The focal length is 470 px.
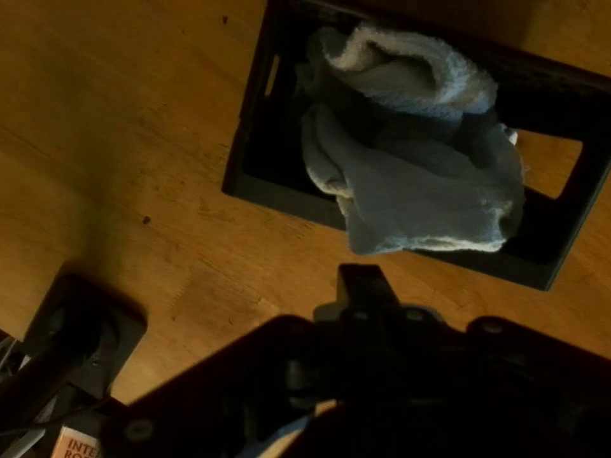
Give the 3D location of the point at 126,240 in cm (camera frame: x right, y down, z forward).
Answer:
(-13.1, 0.8, 33.3)

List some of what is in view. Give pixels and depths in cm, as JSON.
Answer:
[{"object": "grey-white towel", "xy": [414, 190], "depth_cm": 17.5}]

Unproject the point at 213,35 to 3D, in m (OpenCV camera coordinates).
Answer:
(-0.058, -0.121, 0.290)

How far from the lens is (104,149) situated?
1.032ft

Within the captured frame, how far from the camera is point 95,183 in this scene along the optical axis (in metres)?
0.322

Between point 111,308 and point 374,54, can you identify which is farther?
point 111,308

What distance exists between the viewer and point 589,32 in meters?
0.279

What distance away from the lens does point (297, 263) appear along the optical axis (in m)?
0.332

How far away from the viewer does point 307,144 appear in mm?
192

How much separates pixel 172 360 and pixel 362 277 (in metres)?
0.254

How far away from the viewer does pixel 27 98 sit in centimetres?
30.7

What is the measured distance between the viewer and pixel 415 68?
0.572 ft

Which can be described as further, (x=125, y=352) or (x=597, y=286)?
(x=125, y=352)

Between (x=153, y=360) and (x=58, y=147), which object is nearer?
(x=58, y=147)

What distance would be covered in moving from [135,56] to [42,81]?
0.068 m

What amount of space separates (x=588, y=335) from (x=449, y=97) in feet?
0.816

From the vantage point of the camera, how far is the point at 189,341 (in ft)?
1.166

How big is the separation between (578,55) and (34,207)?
1.211 ft
